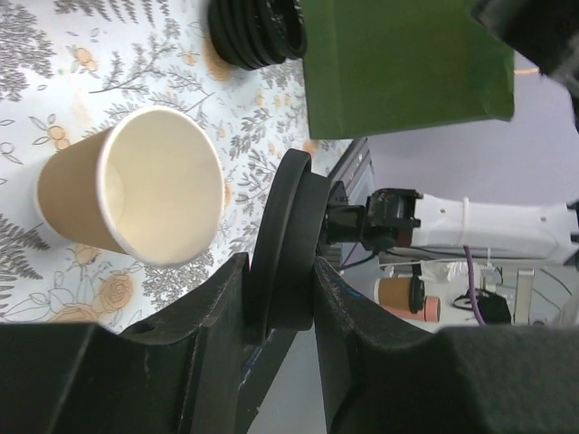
Of the spot at [258, 406] and the spot at [558, 127], the more distant from the viewpoint is the spot at [558, 127].
The spot at [369, 134] lies at a distance from the spot at [430, 306] of about fifty-two centimetres.
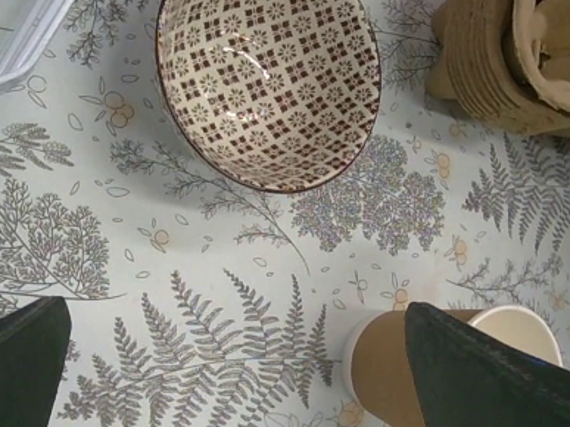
Of the spot at [125, 224] and the spot at [395, 270], the more distant from the viewpoint is the spot at [395, 270].
The spot at [395, 270] lies at a distance from the spot at [498, 223] of about ten centimetres.
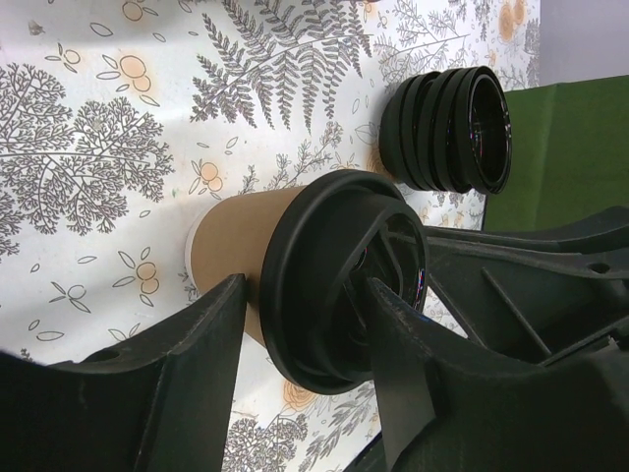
Of the spot at [29, 219] and the spot at [348, 25], the more distant from the viewpoint is the spot at [348, 25].
The spot at [29, 219] lies at a distance from the spot at [308, 50] of about eighteen centimetres.
